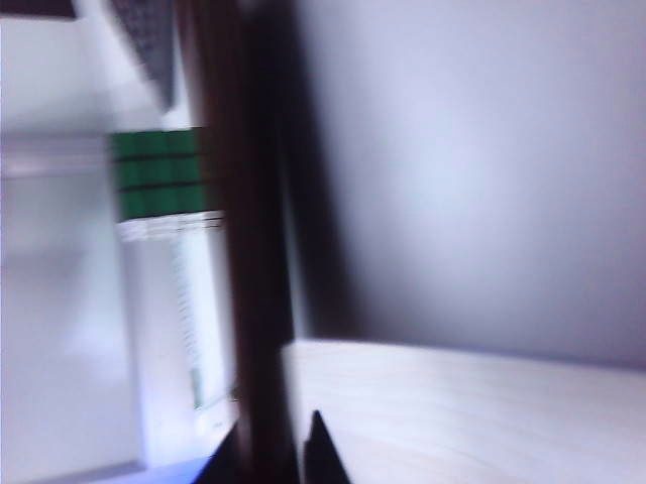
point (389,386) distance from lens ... 221mm
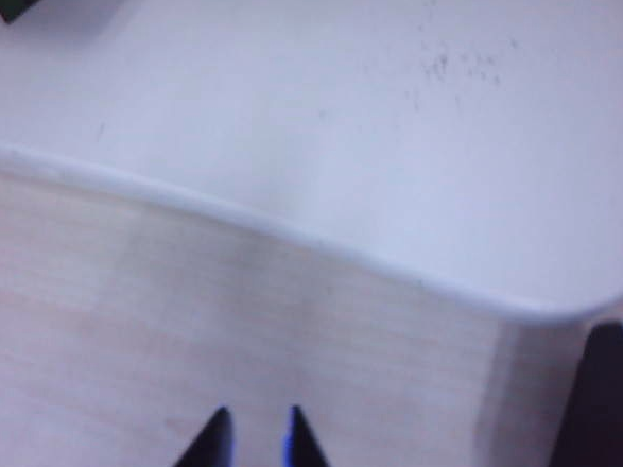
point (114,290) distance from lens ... 267mm
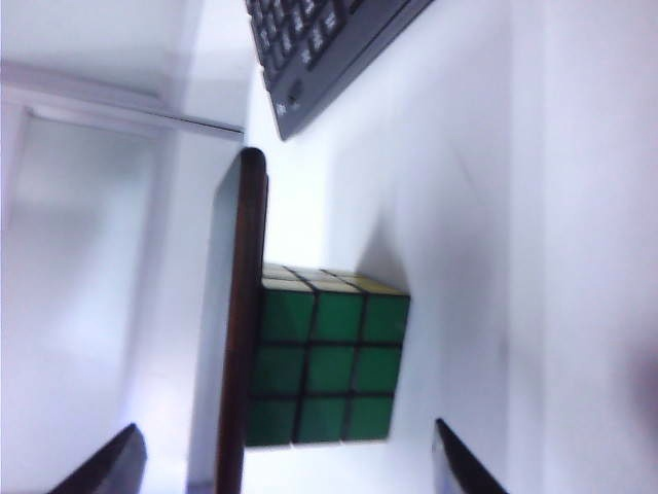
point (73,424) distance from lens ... 654mm
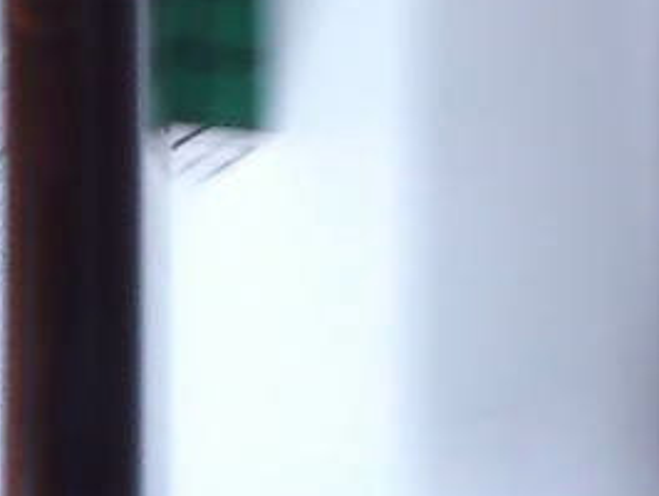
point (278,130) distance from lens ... 281mm
